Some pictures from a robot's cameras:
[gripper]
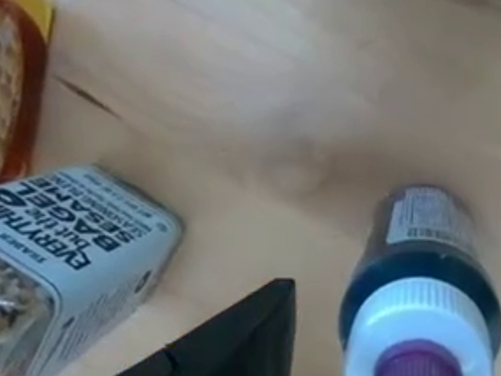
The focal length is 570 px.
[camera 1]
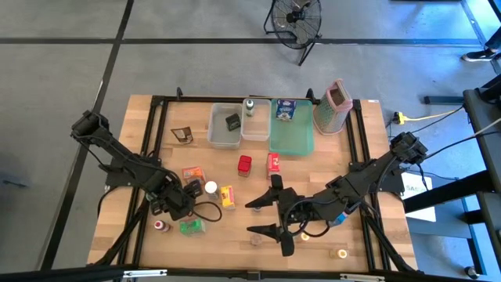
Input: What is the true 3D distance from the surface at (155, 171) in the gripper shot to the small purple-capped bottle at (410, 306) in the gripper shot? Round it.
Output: 13 cm
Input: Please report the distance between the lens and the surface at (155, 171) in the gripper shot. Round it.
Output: 21 cm
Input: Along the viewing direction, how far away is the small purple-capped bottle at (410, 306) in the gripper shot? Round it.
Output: 10 cm
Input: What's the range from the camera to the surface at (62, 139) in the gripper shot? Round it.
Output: 22 cm
